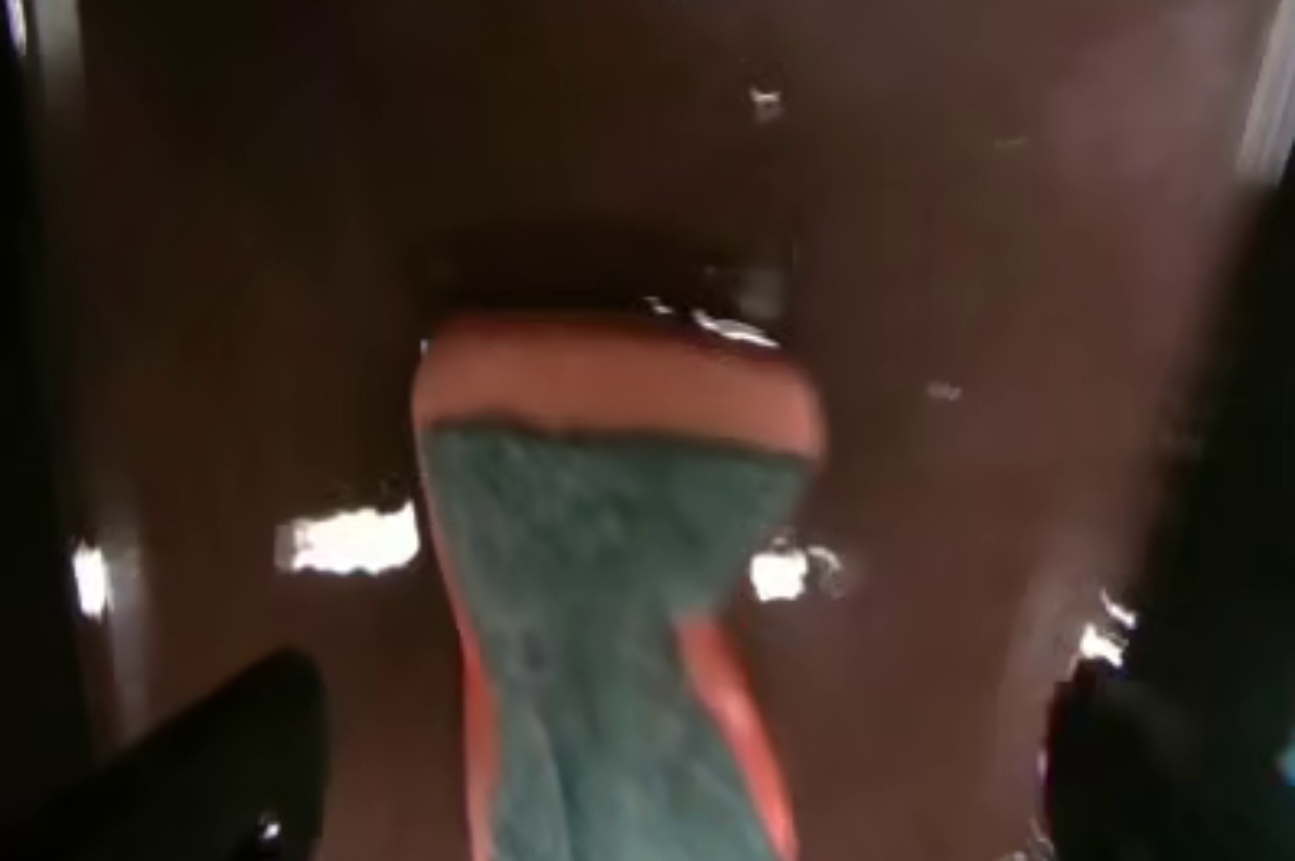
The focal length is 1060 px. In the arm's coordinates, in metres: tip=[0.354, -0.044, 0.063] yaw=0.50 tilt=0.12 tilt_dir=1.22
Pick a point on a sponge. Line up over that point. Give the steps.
Sponge: at (608, 572)
Going straight down, the gripper lands at: (655, 471)
Offset right in the image ≈ -0.007 m
Offset up in the image ≈ -0.015 m
Image right, in the arm's axes = (cos(yaw), sin(yaw)) = (cos(0.50), sin(0.50)) = (0.878, 0.479)
Image up, in the arm's axes = (-sin(yaw), cos(yaw)) = (-0.479, 0.878)
Move = offset right · image right + offset up · image up = -0.007 · (0.878, 0.479) + (-0.015) · (-0.479, 0.878) = (0.001, -0.017) m
Target = tip + move = (0.354, -0.044) + (0.001, -0.017) = (0.355, -0.061) m
Length of the move = √(0.001² + (-0.017)²) = 0.017 m
Already lined up (within 0.02 m)? 0.017 < 0.02, so yes
